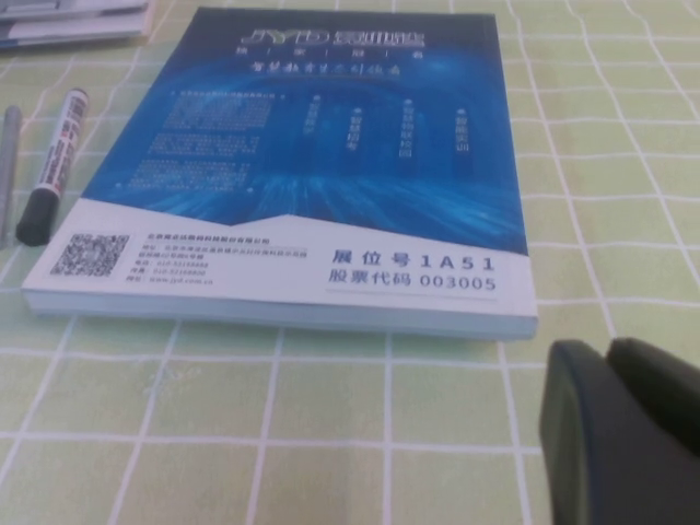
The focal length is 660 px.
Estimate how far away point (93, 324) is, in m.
0.30
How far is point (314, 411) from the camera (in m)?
0.26
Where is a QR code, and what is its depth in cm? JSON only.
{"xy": [91, 255], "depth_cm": 29.2}
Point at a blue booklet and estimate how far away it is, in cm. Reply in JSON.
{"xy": [307, 164], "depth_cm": 33.6}
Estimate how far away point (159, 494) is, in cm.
24.1
